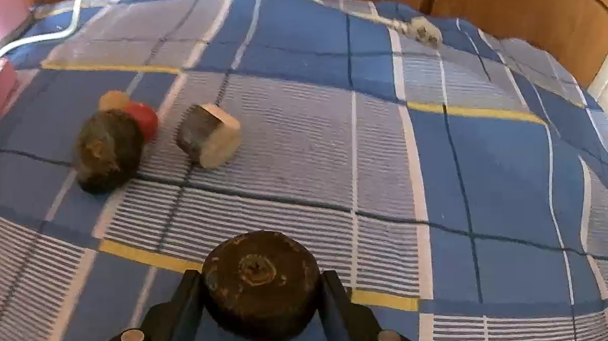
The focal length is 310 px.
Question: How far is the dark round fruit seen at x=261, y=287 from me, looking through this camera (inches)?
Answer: 4.2 in

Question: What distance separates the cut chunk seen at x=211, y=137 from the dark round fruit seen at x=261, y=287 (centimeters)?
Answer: 8.1 cm

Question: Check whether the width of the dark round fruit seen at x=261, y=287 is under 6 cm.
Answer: yep

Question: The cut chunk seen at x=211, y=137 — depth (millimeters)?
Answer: 154 mm

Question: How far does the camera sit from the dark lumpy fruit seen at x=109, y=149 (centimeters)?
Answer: 15.2 cm

